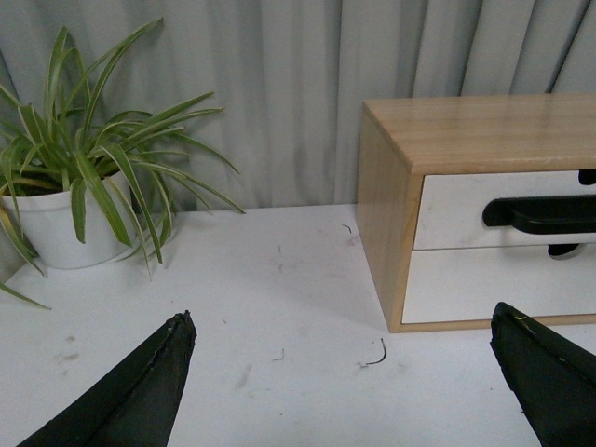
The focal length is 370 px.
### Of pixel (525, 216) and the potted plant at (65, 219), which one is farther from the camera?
That would be the potted plant at (65, 219).

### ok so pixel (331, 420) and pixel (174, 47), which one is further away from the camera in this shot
pixel (174, 47)

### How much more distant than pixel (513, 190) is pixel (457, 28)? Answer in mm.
Something like 215 millimeters.

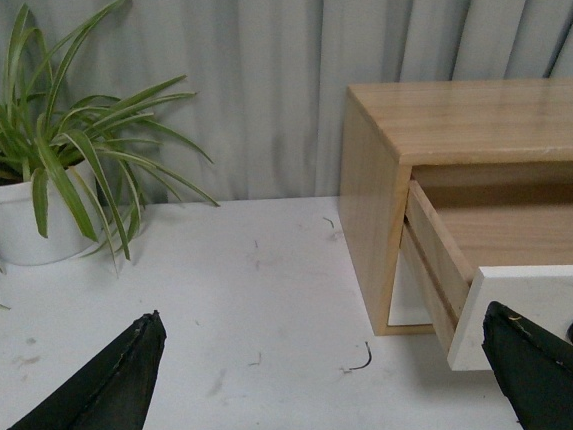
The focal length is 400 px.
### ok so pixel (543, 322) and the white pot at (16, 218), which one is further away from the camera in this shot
The white pot at (16, 218) is further away.

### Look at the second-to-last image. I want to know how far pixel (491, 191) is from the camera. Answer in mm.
I'd say 332 millimeters.

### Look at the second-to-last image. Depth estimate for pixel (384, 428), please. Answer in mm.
Roughly 335 millimeters from the viewpoint.

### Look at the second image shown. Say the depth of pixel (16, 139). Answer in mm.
Its depth is about 488 millimeters.

